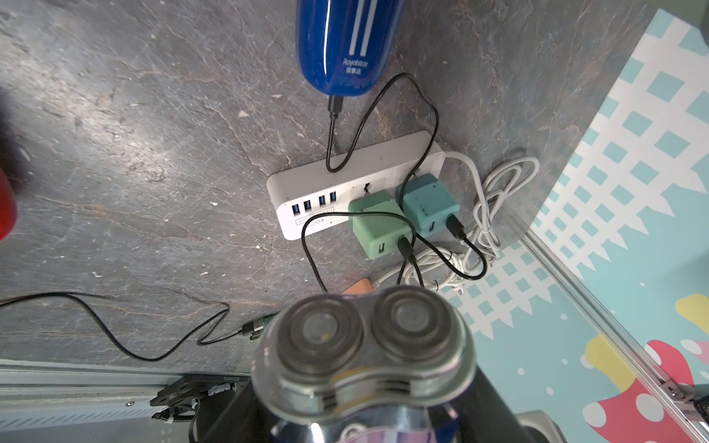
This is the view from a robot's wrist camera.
The distance of pixel (188, 309) from the held blue shaver at pixel (364, 347) is about 12.0 inches.
The depth of the held blue shaver at pixel (364, 347) is 2.5 inches.
As far as I can tell, pixel (544, 217) is 27.2 inches from the camera.
The Euclidean distance from pixel (544, 217) to pixel (212, 218) measures 30.3 inches.
